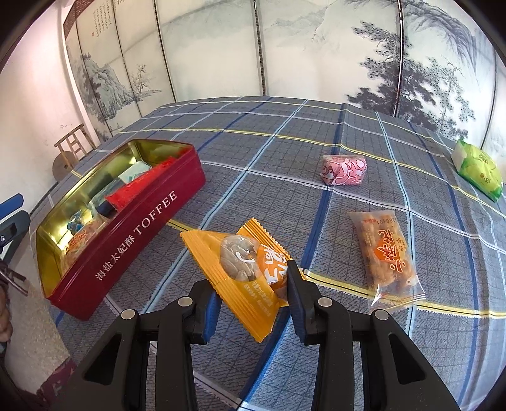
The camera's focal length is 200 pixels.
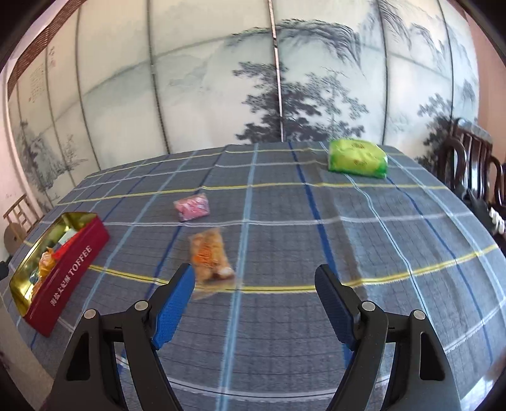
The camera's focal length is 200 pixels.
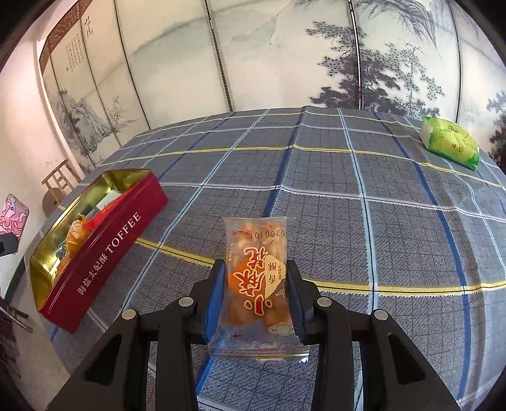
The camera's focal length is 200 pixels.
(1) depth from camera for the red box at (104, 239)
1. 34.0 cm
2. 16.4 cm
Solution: 2
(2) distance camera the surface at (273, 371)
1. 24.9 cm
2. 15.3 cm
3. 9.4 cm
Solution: 3
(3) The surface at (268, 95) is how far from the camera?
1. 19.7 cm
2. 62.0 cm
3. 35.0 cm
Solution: 2
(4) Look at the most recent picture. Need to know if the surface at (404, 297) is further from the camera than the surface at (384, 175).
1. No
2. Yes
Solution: 1
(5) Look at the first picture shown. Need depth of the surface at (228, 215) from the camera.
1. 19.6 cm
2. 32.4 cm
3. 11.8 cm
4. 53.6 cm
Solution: 1
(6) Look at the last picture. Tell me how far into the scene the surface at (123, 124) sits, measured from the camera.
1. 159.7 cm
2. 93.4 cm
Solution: 2
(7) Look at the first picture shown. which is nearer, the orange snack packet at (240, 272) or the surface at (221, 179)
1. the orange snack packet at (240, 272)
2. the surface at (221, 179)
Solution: 1
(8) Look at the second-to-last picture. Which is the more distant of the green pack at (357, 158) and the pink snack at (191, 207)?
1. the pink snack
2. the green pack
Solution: 2
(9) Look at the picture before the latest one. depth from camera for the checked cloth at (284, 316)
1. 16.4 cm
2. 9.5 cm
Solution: 1
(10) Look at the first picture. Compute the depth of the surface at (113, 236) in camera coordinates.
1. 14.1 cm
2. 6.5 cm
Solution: 1
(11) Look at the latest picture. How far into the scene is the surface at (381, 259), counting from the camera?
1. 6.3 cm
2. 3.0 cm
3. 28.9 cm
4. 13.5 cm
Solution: 4
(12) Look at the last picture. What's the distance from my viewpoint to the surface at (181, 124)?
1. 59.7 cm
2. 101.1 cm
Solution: 1
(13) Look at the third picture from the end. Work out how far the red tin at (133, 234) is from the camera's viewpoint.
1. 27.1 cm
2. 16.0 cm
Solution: 2
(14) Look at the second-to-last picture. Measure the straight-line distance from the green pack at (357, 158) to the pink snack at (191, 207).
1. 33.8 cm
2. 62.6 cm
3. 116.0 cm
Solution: 1
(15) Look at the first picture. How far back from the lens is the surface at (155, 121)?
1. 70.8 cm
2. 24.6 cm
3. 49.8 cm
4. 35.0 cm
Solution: 3
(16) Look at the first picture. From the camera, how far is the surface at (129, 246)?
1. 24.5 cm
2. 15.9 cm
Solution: 2
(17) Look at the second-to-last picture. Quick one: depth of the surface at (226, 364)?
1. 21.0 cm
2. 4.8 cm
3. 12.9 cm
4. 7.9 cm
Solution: 3
